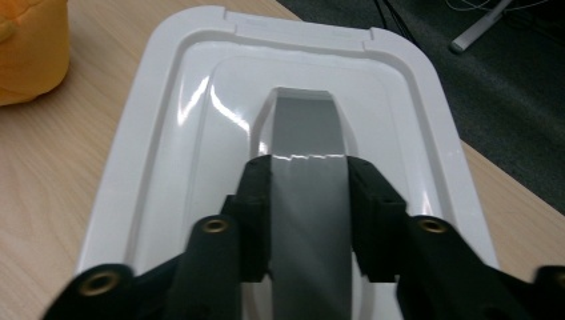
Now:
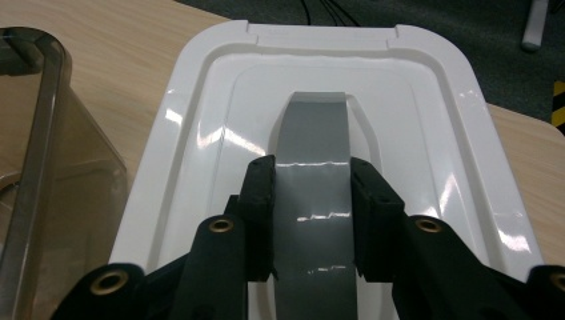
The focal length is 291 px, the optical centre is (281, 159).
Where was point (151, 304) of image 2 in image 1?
on the gripper
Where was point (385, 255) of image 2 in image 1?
on the gripper
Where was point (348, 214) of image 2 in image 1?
moved
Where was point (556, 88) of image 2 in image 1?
out of view
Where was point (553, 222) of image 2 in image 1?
out of view
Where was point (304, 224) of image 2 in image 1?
moved
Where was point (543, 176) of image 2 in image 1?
out of view
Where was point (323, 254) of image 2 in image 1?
moved
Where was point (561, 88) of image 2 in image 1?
out of view
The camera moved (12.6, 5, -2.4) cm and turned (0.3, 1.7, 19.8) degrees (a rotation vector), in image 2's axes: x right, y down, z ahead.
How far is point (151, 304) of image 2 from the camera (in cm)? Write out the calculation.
Same point in image 1: it moves with the camera, so can't triangulate
Depth by eye ≈ 6.2 cm
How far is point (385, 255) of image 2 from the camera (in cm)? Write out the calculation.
Same point in image 1: it moves with the camera, so can't triangulate
Depth by eye ≈ 7.8 cm
